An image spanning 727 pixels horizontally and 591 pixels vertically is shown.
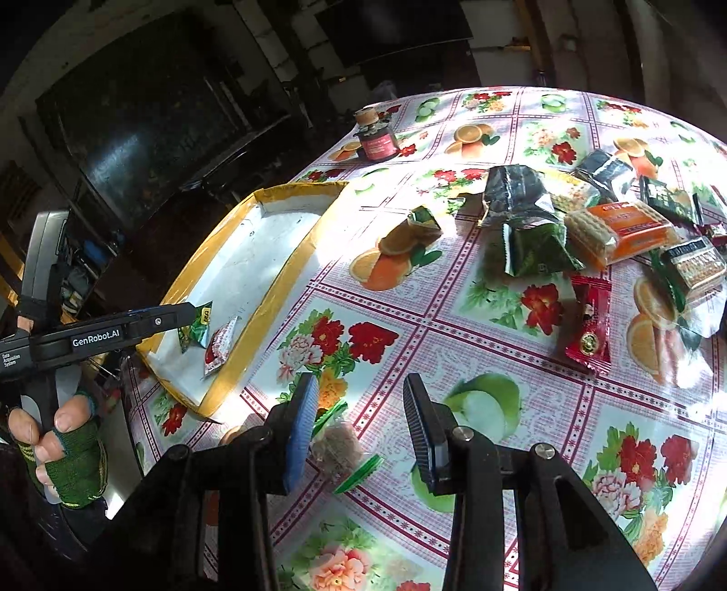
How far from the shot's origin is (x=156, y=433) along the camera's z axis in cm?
21.9

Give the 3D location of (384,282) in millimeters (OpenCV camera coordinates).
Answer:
(20, -22, 240)

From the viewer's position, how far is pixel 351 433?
15.3 centimetres

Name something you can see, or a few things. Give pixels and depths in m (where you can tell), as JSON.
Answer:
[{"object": "clear cracker packet", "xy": [339, 448]}, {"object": "glossy flowered tablecloth", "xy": [500, 364], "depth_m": 0.157}]

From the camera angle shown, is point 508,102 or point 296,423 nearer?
point 296,423

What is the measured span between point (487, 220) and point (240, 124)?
3.587m

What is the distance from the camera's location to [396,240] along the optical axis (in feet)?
0.883

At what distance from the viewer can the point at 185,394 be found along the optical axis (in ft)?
0.772

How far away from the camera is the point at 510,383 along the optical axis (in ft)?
0.482

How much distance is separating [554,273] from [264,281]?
0.965ft

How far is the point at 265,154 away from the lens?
1.585 m

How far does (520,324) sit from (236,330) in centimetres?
26.2

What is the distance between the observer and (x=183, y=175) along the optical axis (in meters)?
2.333

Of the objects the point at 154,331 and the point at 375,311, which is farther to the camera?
the point at 375,311

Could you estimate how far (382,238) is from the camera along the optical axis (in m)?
0.281

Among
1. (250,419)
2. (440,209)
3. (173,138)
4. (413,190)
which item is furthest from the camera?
(173,138)

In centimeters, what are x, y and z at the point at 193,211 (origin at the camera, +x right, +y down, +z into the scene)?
(-174.7, -100.9, 243.6)

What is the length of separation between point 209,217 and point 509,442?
317.1cm
